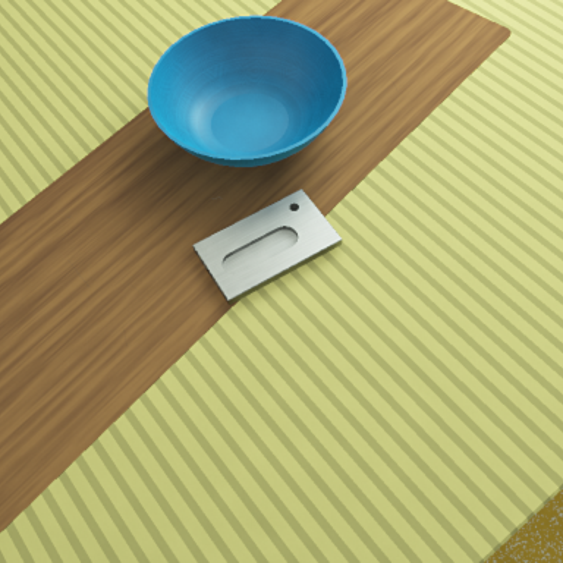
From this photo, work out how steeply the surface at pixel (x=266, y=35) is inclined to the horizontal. 61°
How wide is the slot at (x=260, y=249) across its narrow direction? 21 millimeters
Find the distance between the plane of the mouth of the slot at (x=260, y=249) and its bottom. 5 millimeters
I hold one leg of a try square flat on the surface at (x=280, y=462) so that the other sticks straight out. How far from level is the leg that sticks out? 90°
